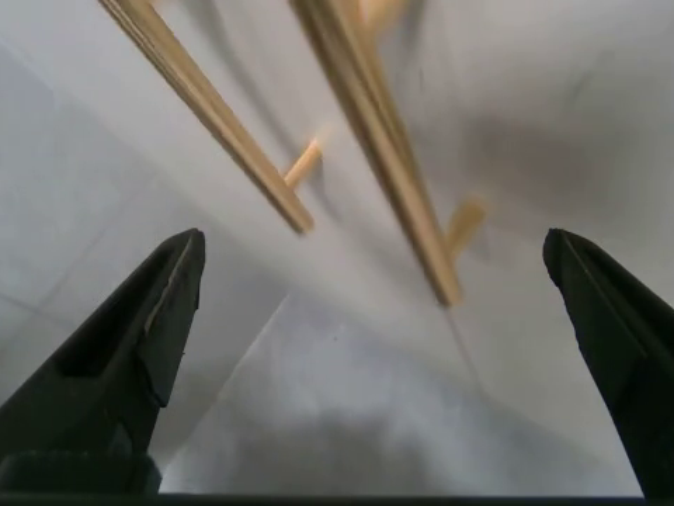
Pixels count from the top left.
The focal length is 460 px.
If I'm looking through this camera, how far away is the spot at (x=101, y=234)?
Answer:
563 millimetres
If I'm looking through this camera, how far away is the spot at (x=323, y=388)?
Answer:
797 millimetres
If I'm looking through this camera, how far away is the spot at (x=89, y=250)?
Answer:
562 millimetres
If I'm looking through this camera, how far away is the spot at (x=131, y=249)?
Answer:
599 millimetres
